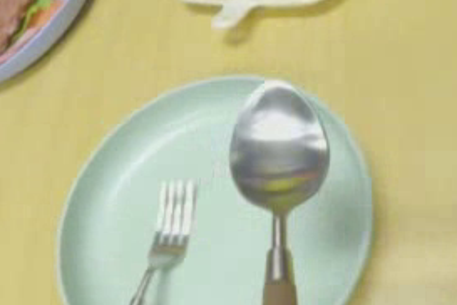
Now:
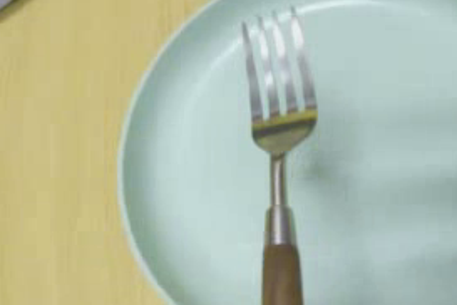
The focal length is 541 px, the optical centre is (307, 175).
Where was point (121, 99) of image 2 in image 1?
[80, 172]
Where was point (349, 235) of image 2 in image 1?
[201, 297]
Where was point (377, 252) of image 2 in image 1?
out of view
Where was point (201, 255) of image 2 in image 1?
out of view
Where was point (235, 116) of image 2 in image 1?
[147, 199]
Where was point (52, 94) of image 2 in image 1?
[36, 159]
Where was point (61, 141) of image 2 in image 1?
[36, 198]
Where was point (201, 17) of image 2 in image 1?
[134, 121]
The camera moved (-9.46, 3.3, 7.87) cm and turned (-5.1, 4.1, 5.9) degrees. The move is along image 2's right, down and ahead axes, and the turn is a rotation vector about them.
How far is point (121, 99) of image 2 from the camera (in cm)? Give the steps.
In image 1: (80, 172)
Lens distortion: too large to triangulate
Estimated depth ≈ 29.3 cm
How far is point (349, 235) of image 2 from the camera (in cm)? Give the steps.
In image 1: (201, 297)
Lens distortion: too large to triangulate
Estimated depth ≈ 22.9 cm
